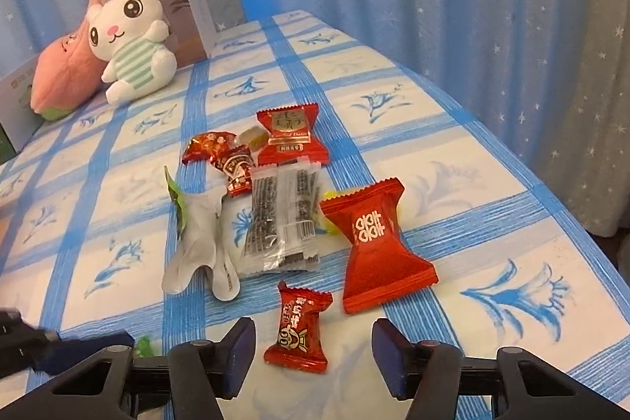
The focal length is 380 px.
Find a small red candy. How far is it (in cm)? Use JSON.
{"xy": [298, 329], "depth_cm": 16.8}
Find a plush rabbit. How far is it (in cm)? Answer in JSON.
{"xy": [132, 34], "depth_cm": 41.3}
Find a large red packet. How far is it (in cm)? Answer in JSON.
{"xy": [377, 240], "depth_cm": 18.2}
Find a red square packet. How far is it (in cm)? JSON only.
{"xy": [290, 132], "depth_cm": 27.3}
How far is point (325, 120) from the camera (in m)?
0.32
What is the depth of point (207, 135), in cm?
31.2
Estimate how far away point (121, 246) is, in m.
0.26
